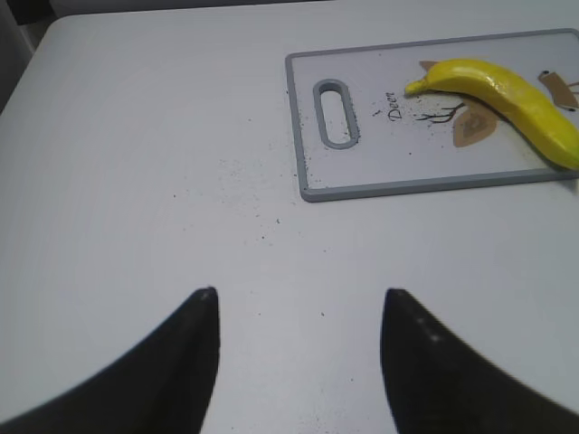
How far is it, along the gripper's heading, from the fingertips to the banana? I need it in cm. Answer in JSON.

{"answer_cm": 37.5}

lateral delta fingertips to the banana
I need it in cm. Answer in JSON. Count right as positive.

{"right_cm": 18.8}

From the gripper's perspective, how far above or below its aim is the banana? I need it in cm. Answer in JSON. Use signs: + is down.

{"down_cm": -3.2}

